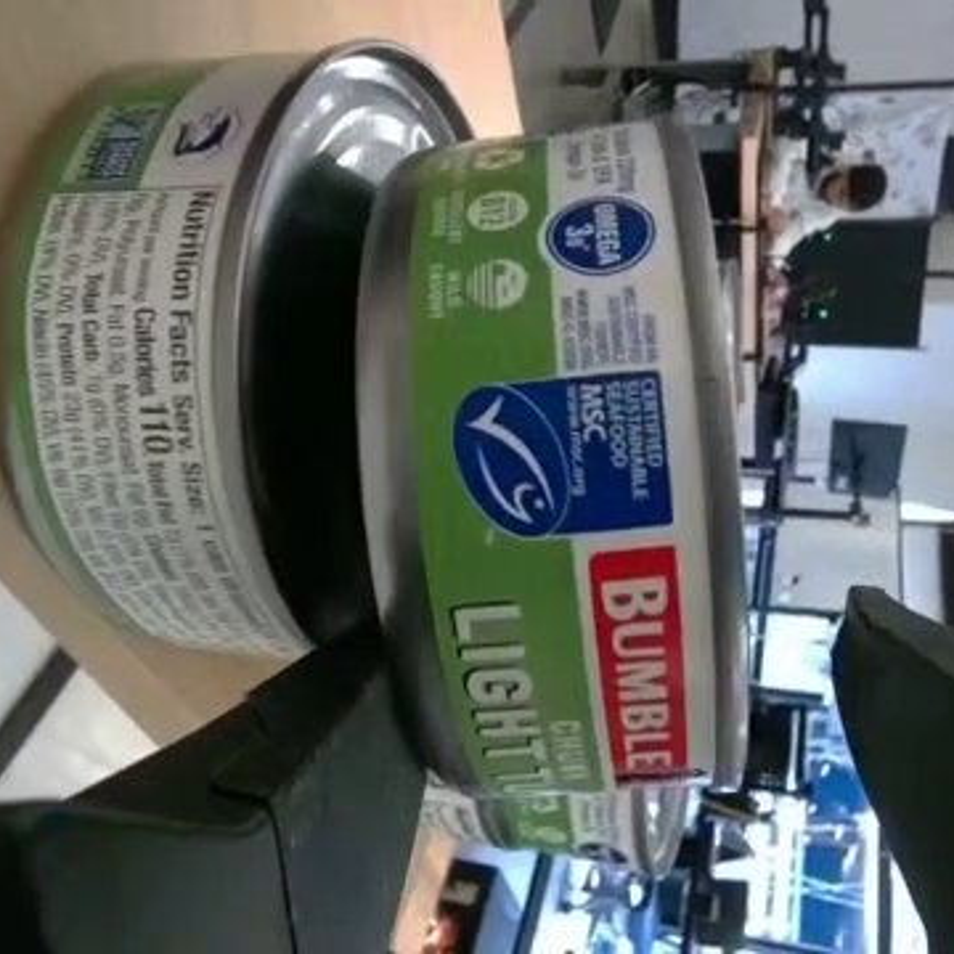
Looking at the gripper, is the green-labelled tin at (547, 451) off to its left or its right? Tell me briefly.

Left.

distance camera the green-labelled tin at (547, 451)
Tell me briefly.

Somewhere near 8.4 cm.

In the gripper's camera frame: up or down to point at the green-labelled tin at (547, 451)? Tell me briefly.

Up, in its own frame.

